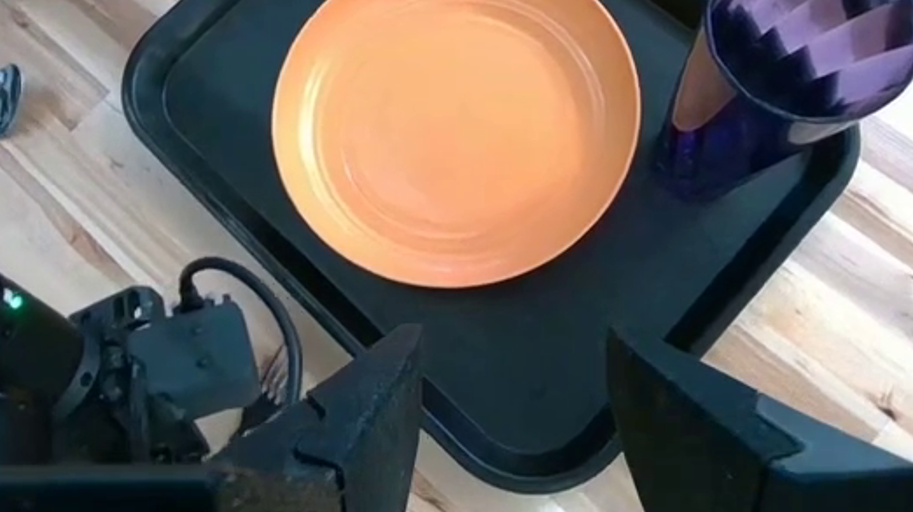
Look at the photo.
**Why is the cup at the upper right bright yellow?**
The cup at the upper right isn't yellow; it is dark purple.

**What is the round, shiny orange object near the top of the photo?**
It is an orange plate.

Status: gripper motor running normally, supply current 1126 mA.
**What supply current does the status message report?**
The status message reports a supply current of 1126 mA.

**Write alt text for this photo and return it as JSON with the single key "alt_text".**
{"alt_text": "A robot gripper above a dark tray holding a plate and a cup, on a wood-patterned surface."}

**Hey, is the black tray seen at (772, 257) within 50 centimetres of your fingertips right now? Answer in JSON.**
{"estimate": true}

